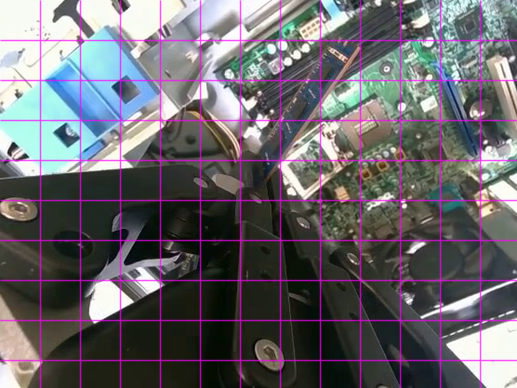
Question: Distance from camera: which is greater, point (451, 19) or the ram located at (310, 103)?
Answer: point (451, 19)

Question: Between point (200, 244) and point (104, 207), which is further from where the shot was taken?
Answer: point (200, 244)

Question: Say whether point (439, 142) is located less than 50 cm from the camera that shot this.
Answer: Yes

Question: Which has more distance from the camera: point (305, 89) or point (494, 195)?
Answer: point (494, 195)

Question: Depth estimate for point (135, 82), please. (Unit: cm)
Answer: 17.6

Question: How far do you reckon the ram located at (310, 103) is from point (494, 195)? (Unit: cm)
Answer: 31.5

